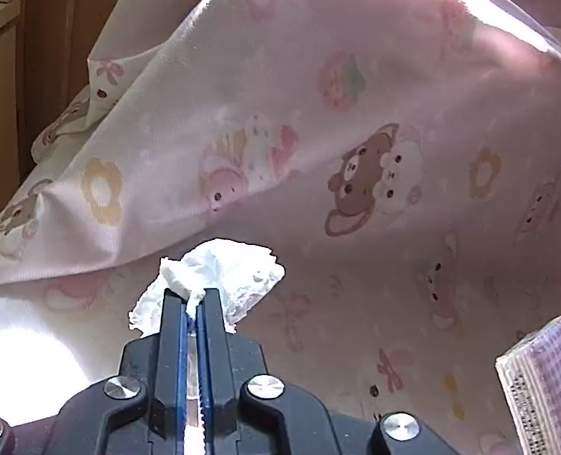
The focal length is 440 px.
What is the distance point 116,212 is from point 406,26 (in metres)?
0.194

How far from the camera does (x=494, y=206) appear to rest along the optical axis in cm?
31.3

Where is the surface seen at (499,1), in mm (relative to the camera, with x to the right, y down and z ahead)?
(192, -175, 297)

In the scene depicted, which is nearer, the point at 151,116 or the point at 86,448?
the point at 86,448

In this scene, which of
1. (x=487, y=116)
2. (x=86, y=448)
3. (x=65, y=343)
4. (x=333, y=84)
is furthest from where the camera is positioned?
(x=487, y=116)

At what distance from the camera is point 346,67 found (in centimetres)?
23.7

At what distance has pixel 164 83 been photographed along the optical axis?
0.208m

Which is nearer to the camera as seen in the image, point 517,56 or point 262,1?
point 262,1

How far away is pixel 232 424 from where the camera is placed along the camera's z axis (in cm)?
7.7

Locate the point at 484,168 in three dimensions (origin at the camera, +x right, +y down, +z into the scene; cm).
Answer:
(14.9, -3.8, 29.2)

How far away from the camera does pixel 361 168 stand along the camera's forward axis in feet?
0.961

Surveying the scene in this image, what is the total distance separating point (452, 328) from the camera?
31.7cm

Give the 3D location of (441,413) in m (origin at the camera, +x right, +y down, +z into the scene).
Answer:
(0.112, 0.123, 0.260)

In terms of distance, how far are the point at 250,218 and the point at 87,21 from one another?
1.751 ft

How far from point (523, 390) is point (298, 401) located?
14.5 cm

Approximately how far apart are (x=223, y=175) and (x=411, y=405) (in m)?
0.187

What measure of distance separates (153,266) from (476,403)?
24.4 centimetres

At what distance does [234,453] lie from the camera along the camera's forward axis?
71mm

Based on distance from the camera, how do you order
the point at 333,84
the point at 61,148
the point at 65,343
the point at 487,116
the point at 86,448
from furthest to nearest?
the point at 61,148 → the point at 487,116 → the point at 333,84 → the point at 65,343 → the point at 86,448

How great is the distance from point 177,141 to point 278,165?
0.060 m

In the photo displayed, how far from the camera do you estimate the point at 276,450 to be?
7.2 cm

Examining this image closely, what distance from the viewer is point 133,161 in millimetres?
214

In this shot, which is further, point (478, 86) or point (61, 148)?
point (61, 148)
